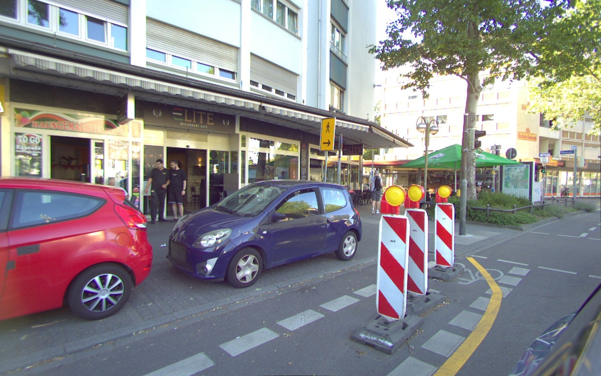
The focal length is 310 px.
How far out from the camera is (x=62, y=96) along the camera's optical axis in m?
7.62

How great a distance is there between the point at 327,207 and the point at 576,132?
41956 millimetres

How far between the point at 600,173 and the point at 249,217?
4824 cm

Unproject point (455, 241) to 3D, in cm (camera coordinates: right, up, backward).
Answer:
(398, -137, -779)

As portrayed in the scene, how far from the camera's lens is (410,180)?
141 ft

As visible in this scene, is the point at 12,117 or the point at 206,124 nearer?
the point at 12,117

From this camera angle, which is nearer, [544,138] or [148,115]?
[148,115]

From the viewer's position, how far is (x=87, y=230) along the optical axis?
3245 millimetres

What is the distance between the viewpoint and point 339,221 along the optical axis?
225 inches

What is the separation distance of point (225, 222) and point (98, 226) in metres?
1.55

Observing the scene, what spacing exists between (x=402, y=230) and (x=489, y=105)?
2713cm

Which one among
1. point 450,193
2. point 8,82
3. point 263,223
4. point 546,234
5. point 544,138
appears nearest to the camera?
point 263,223

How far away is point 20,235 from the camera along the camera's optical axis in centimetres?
285

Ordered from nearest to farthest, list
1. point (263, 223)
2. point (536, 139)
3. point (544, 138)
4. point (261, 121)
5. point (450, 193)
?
1. point (263, 223)
2. point (261, 121)
3. point (450, 193)
4. point (536, 139)
5. point (544, 138)

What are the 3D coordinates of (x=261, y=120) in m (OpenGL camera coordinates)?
(-1.31, 2.33, -11.72)

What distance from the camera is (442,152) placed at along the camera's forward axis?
50.4 feet

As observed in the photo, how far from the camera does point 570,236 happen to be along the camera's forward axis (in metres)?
8.61

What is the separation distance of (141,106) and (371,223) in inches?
308

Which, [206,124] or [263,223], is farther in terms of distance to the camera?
[206,124]

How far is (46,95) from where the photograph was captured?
24.4ft

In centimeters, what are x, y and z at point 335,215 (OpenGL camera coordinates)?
(70, -54, -562)

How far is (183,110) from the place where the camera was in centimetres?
961

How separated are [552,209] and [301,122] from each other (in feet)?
37.4
